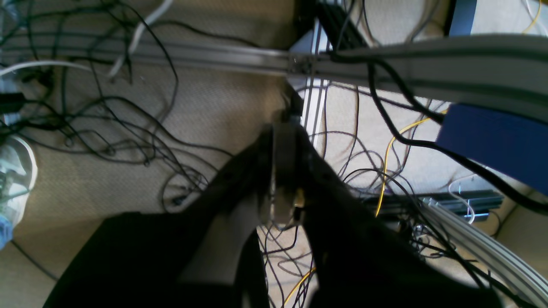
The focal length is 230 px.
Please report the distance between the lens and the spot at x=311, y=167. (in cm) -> 9cm.
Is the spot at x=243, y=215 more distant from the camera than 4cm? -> Yes.
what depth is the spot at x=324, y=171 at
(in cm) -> 9cm.
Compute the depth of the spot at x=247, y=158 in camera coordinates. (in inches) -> 4in.
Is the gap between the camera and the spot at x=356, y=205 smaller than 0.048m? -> No.
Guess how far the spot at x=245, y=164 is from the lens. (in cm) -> 9cm.
